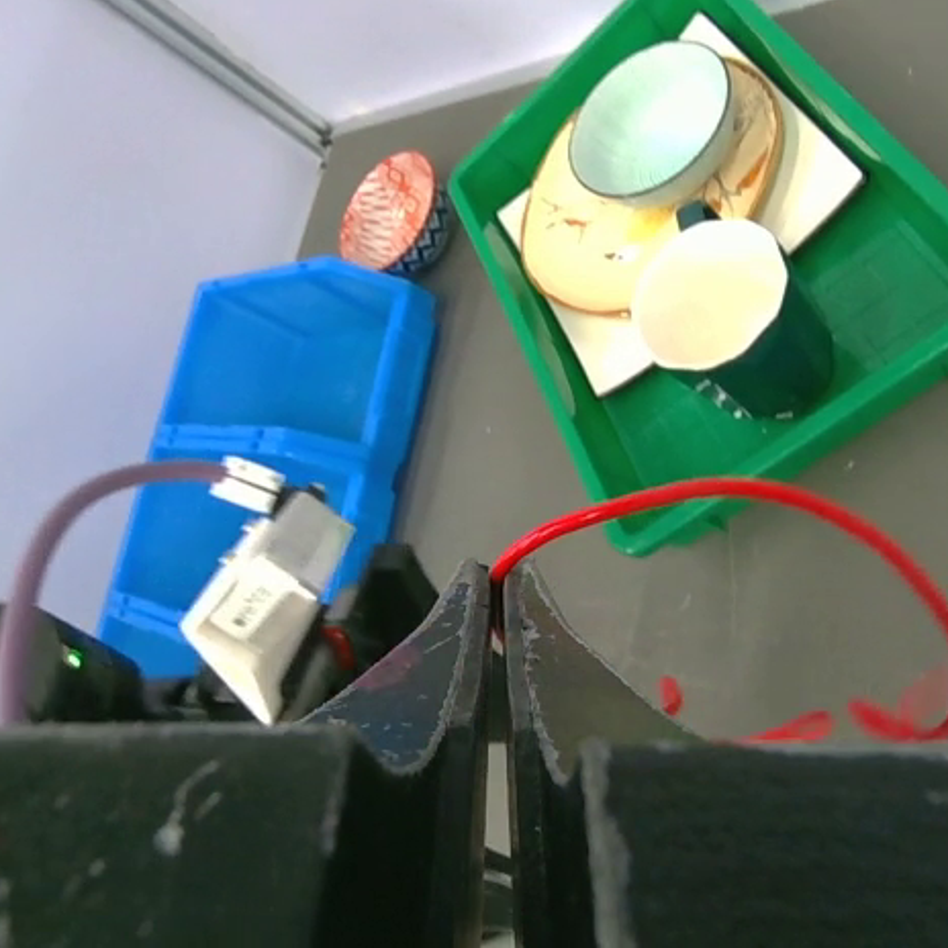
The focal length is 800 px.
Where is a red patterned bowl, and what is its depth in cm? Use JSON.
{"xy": [395, 223], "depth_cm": 70.0}
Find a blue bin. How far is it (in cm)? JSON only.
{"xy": [305, 356], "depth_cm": 80.8}
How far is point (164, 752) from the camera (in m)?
0.034
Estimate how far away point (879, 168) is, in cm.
44.2
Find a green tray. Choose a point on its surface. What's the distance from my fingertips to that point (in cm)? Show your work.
Where the fingertips would meet: at (500, 573), depth ≈ 14.9 cm
Green tray: at (914, 282), depth ≈ 45.1 cm
Forward = object depth - fingertip depth = 45.1 - 14.9 = 30.2 cm
Right of the fingertips ≈ 22.7 cm
Down from the fingertips ≈ -12.3 cm
Total distance = √(forward² + right² + down²) = √(30.2² + 22.7² + (-12.3)²) = 39.7 cm
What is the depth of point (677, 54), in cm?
50.7
